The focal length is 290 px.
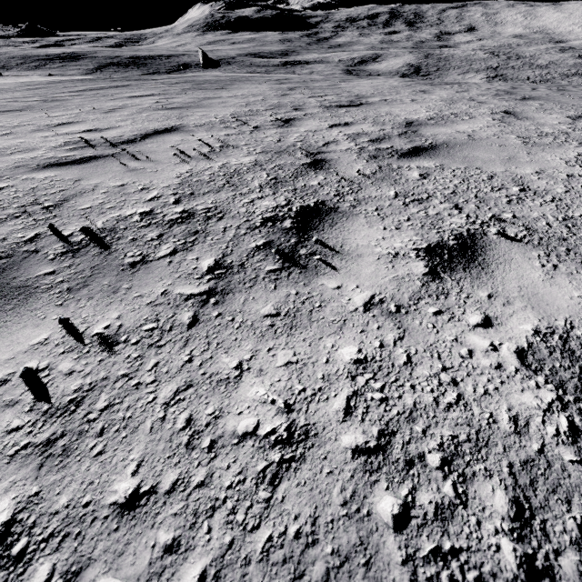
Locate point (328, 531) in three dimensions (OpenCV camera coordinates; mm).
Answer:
(103, 655, 793)

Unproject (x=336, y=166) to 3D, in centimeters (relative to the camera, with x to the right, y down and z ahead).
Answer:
(49, -135, 316)

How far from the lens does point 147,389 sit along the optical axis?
3.76 ft

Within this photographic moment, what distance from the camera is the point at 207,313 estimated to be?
4.83 ft

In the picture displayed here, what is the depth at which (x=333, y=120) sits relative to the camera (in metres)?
5.33

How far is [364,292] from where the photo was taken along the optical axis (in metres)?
1.56

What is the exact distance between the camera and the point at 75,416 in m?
1.07

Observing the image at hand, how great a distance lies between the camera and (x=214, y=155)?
358cm

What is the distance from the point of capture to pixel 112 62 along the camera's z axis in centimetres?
7681

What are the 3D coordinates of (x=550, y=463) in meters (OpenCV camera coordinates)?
(0.81, 0.54, 0.90)

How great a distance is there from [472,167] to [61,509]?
391 cm

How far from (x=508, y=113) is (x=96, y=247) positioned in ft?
23.3

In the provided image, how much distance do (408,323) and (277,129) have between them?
14.6 feet

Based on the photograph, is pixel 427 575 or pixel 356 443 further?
pixel 356 443

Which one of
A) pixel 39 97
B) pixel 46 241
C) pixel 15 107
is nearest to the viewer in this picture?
pixel 46 241

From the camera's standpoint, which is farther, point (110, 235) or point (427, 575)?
point (110, 235)

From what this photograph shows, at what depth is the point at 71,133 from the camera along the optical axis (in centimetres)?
473

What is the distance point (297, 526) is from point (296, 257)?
53.0 inches

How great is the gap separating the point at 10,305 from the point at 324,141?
3861 millimetres

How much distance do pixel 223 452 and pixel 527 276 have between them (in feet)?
5.86

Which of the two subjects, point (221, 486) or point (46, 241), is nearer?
point (221, 486)

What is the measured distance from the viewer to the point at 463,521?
80 cm

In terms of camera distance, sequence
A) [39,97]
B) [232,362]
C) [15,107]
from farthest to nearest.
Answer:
1. [39,97]
2. [15,107]
3. [232,362]
